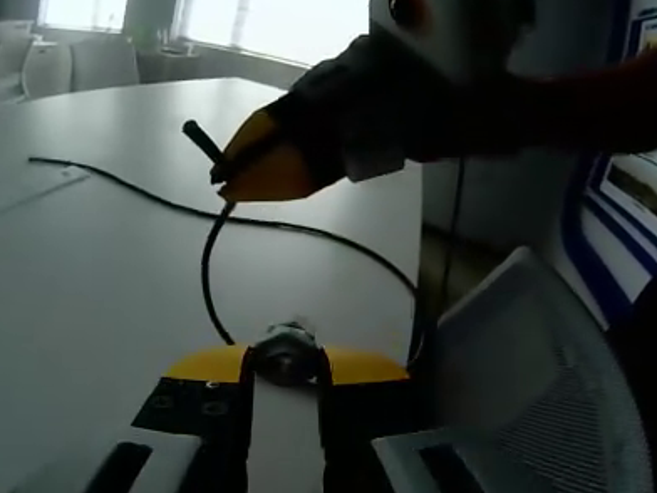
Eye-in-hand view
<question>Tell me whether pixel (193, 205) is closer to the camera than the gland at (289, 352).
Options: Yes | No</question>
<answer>No</answer>
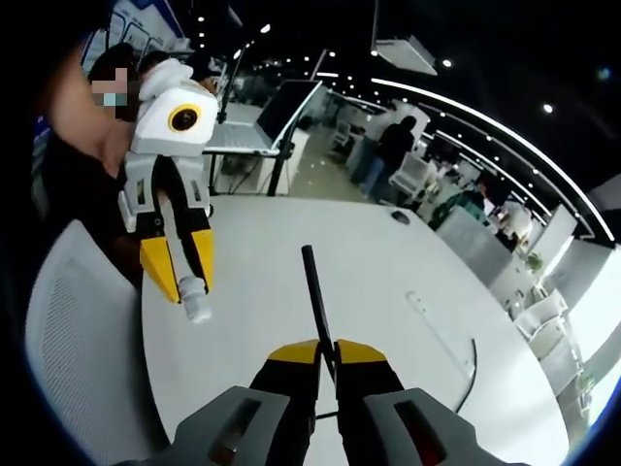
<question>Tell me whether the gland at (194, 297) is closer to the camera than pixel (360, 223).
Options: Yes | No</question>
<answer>Yes</answer>
